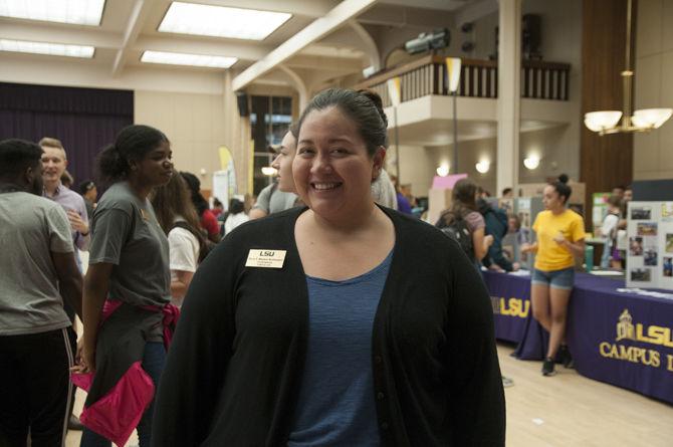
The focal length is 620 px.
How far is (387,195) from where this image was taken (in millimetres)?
2377

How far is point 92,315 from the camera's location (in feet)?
6.86

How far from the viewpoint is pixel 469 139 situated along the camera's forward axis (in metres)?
15.2

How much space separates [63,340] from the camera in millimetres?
2375

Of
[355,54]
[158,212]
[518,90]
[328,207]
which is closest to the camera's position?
[328,207]

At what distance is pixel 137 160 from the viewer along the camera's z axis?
2.26 m

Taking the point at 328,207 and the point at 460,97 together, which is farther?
the point at 460,97

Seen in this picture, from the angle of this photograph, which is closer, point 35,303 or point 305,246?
point 305,246

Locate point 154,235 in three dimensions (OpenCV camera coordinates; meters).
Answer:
(-0.65, 0.04, 2.21)

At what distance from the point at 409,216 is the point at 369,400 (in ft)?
1.39

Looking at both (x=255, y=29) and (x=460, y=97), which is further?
(x=255, y=29)

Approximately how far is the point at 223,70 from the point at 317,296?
59.9 ft

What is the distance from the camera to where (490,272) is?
6000 mm

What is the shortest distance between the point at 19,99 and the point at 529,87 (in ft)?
44.5

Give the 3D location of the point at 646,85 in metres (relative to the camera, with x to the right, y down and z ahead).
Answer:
(5.38, -2.39, 10.79)

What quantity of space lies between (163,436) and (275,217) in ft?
1.62

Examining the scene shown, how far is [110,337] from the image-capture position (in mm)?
2127

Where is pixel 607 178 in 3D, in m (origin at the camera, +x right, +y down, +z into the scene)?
(4.66, -0.78, 10.68)

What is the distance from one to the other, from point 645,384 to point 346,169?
4024mm

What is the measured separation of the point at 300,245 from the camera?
1259 millimetres

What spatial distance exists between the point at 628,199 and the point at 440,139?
7699 mm

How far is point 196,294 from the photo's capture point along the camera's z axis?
1.24 meters

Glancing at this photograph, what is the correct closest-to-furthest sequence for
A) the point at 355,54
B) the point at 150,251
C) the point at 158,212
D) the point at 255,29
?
the point at 150,251 < the point at 158,212 < the point at 255,29 < the point at 355,54
